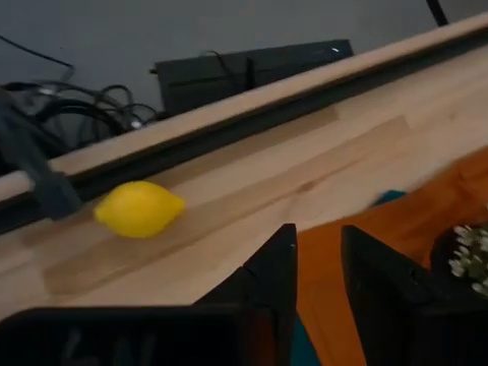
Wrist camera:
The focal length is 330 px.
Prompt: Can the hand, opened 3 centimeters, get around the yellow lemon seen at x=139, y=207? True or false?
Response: false

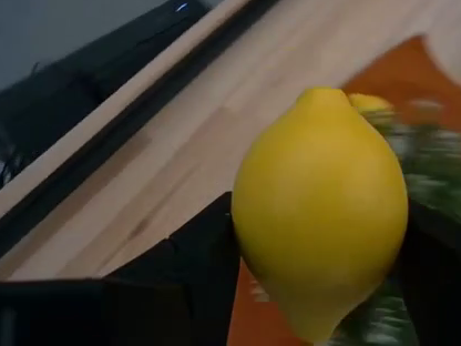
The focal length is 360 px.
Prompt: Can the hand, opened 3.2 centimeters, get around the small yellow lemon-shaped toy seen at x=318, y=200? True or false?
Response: false

